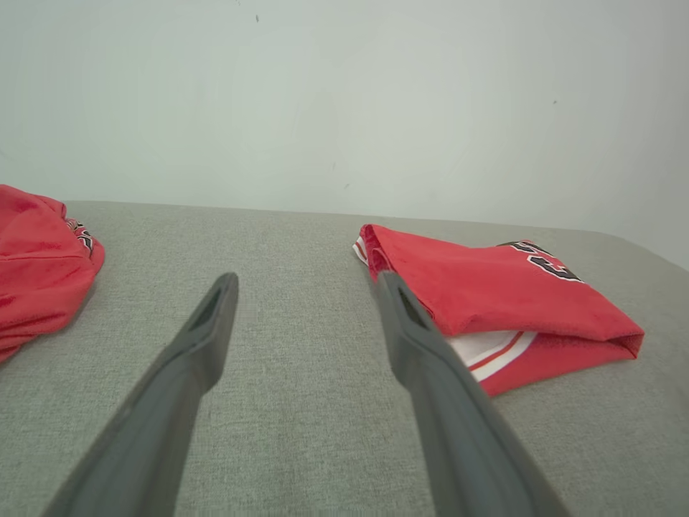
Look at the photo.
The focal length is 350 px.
I'd like the distance from the camera to the spot at pixel [313, 365]. (in centimetres)
=> ~22.6 cm
i need the depth for the spot at pixel [28, 332]
(in centimetres)
=> ~18.8 cm
Depth to the spot at pixel [611, 363], please. (in centimetres)
=> ~28.9 cm
Is the spot at pixel [616, 271] at a shallower depth than the spot at pixel [368, 179]?
=> yes
I'd like the distance from the camera to the spot at pixel [472, 148]. (in centimetres)
=> ~67.5 cm
How far away does the spot at pixel [33, 312] sit from the point where this was shot in centimetres?
=> ~18.7 cm
What's the as-the-crow-flies distance from the spot at pixel [368, 179] to the spot at pixel [472, 148] in centimetres?
=> ~20.2 cm
how far apart the spot at pixel [33, 312] and the spot at pixel [313, 365]
(in centimetres)
=> ~17.2 cm
